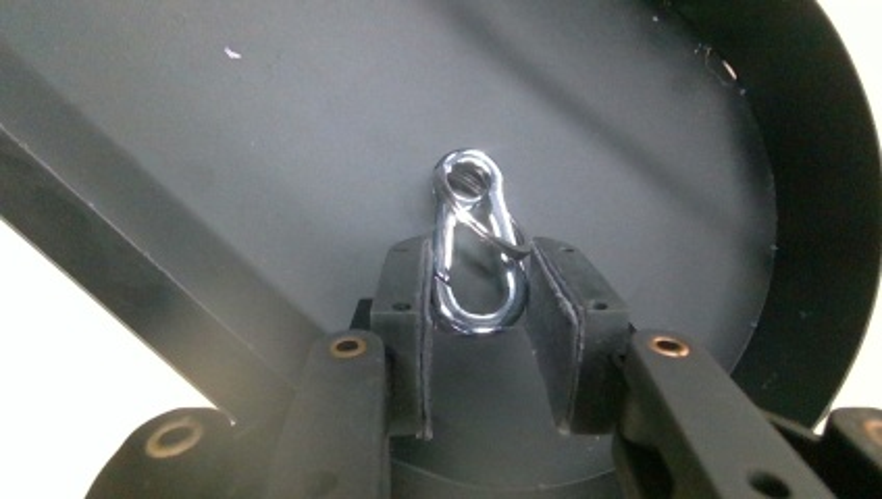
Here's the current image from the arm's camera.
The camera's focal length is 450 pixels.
What would you say the width of the small silver carabiner clip located at (467, 169) is? (Unit: mm) Digits only.

22

